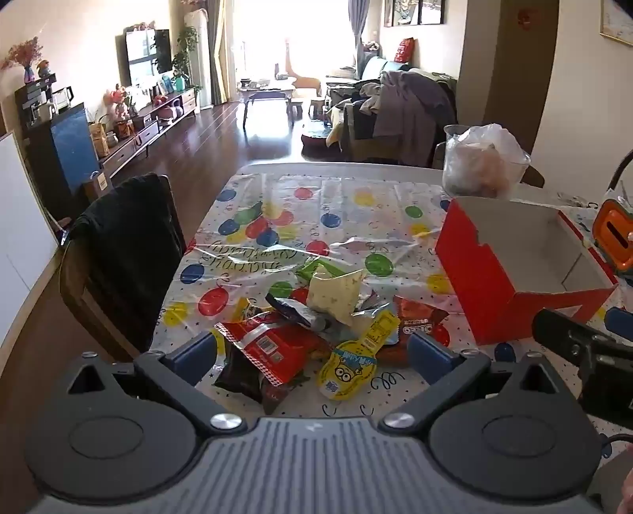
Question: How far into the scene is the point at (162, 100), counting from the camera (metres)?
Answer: 3.0 meters

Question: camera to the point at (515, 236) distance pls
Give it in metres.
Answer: 0.5 meters

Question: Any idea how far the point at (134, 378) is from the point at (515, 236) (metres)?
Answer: 0.6 meters

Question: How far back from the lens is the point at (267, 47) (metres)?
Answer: 3.7 meters

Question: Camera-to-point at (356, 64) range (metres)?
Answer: 3.8 meters

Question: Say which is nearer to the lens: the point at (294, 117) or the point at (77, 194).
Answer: The point at (77, 194)

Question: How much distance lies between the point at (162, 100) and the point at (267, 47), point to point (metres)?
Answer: 1.9 meters

